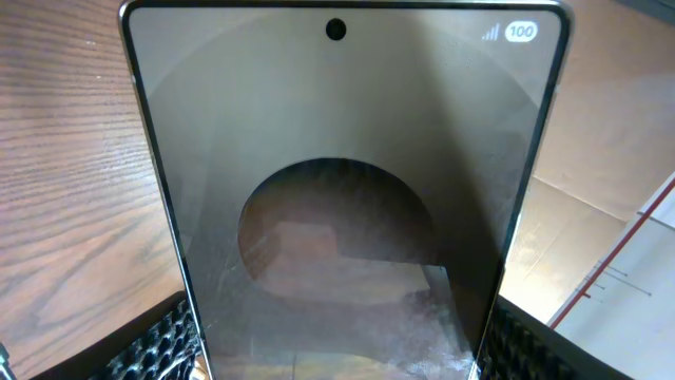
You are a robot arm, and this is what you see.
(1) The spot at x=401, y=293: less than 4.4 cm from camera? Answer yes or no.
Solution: No
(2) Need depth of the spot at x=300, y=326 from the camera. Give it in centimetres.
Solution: Approx. 9.0 cm
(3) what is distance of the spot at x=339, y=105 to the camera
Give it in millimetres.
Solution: Approx. 65 mm
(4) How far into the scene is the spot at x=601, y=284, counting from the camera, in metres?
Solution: Approx. 3.018 m
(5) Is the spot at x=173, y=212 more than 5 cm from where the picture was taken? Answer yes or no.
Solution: Yes
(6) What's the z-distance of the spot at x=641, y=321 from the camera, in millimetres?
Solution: Approx. 2983 mm
